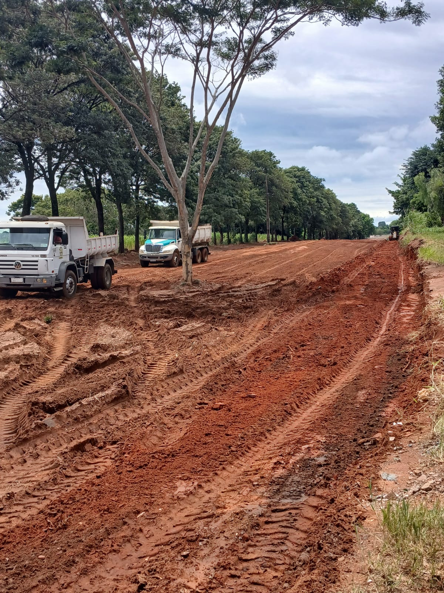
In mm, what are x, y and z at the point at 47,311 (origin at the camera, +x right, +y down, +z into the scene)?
(-4790, 412, 13633)

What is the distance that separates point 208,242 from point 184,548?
28.7 metres

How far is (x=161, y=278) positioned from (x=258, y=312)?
29.8 ft

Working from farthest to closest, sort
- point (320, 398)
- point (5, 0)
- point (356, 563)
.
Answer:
point (5, 0)
point (320, 398)
point (356, 563)

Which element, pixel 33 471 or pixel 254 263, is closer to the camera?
pixel 33 471

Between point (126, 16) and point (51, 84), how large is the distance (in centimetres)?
810

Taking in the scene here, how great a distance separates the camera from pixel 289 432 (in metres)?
5.65

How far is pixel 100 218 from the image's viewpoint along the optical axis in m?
33.7

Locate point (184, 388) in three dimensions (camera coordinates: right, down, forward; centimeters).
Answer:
(-56, 138, 744)

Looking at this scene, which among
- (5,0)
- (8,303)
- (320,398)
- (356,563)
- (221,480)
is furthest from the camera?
(5,0)

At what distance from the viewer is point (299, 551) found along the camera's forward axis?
3492 mm

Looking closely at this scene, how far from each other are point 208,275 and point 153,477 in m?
17.9

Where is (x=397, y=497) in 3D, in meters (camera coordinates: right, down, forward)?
(1.38, 1.58, 3.89)

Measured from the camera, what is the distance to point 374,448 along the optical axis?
502 cm

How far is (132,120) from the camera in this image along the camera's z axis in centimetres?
3020

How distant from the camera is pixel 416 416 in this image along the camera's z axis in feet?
18.5

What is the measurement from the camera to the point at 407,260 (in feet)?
87.2

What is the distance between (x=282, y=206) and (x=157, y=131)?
51.7 metres

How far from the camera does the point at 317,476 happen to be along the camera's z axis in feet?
15.0

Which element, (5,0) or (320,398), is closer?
(320,398)

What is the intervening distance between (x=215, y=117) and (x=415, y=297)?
936 cm

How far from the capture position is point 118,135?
30375mm

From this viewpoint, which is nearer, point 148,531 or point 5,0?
point 148,531
